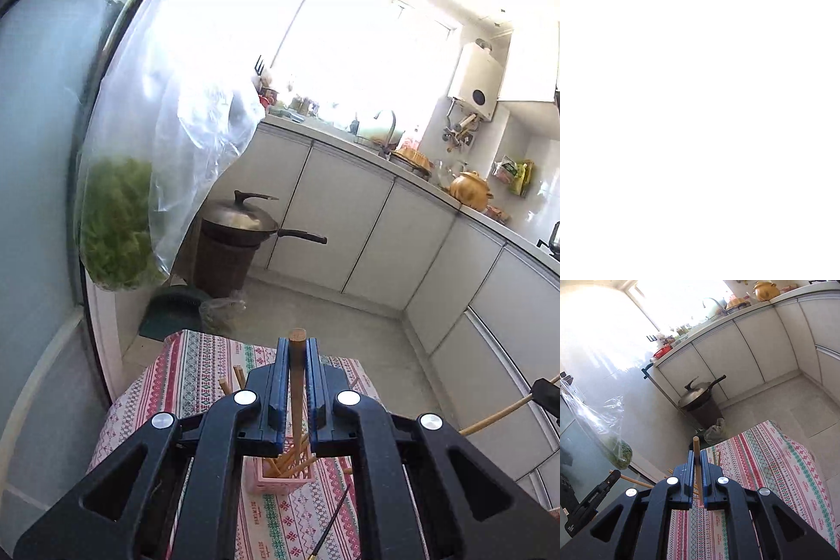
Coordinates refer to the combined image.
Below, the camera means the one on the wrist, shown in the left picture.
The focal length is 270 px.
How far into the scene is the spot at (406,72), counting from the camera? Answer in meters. 1.234 meters
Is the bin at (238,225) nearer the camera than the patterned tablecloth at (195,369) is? no
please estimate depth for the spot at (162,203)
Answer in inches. 6.7 inches
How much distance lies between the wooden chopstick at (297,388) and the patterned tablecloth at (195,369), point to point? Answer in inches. 16.8 inches
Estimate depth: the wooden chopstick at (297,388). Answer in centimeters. 12.2 centimeters
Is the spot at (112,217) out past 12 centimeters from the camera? yes
